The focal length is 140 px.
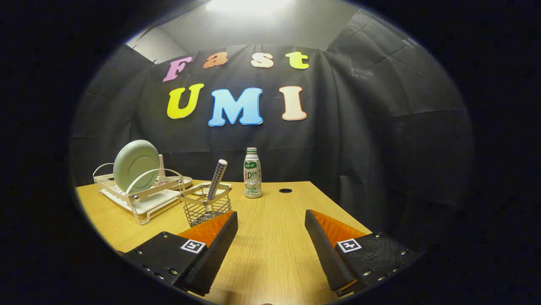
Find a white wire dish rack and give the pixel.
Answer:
(141, 197)

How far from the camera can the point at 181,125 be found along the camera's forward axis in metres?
0.771

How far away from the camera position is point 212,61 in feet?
2.629

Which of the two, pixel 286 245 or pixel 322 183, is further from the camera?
pixel 322 183

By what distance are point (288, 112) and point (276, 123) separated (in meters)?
0.123

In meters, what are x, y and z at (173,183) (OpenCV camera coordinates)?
(-0.329, 0.096, 0.360)

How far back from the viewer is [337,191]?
815 mm

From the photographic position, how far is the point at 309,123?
85.1cm

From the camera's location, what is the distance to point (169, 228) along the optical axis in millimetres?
191

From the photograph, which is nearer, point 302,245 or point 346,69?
point 302,245

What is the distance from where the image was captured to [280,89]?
2.808 feet

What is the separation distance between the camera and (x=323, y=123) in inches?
33.60

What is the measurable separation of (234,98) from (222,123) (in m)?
0.218

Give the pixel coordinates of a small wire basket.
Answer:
[206,207]

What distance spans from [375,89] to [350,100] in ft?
0.749

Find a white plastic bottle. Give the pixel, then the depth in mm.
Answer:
[253,173], 468 mm

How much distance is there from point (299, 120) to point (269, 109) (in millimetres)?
211

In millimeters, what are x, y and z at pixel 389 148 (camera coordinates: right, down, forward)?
(538, -53, 478)

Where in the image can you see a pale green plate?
[135,165]

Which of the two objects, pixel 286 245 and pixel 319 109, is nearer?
pixel 286 245

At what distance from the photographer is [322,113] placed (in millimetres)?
856

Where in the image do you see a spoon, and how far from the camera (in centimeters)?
(216, 180), 20.1 centimeters
